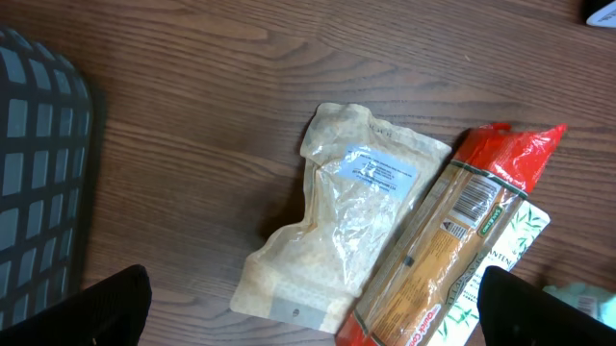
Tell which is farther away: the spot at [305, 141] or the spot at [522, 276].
spot at [522, 276]

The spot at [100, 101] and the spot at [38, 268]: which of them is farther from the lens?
spot at [100, 101]

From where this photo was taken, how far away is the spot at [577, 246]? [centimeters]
33.9

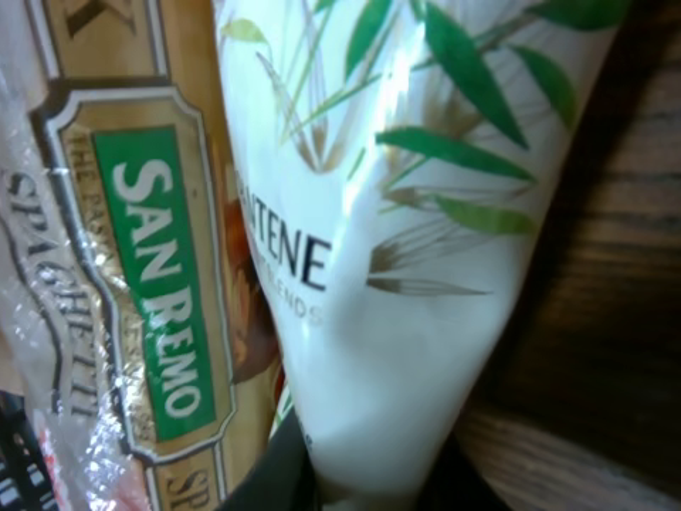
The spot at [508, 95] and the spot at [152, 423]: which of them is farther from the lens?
spot at [152, 423]

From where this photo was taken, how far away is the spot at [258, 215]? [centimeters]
6.9

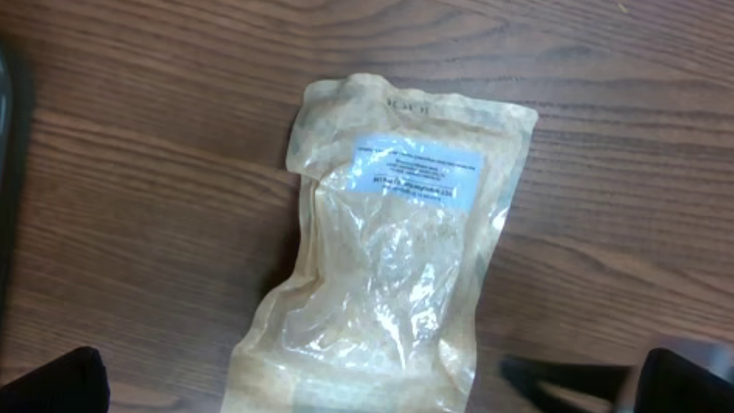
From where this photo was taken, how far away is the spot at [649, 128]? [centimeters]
31.9

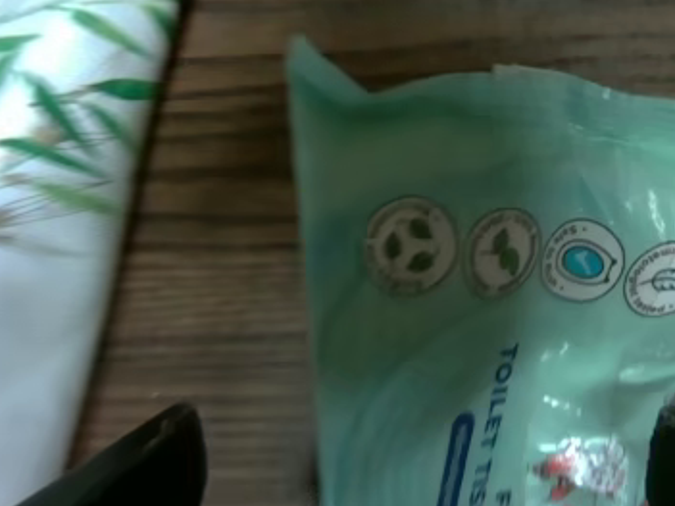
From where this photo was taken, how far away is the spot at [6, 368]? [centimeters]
12.1

